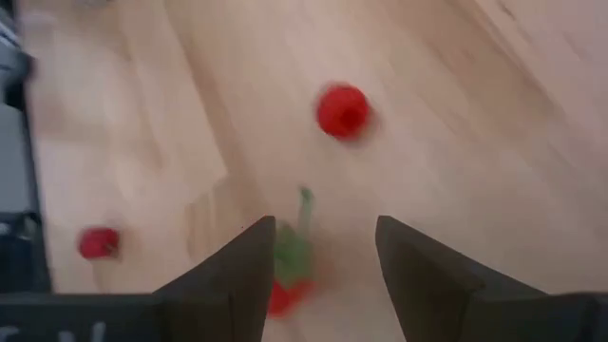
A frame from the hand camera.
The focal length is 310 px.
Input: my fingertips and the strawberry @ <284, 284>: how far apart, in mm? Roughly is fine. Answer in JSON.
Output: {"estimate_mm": 58}
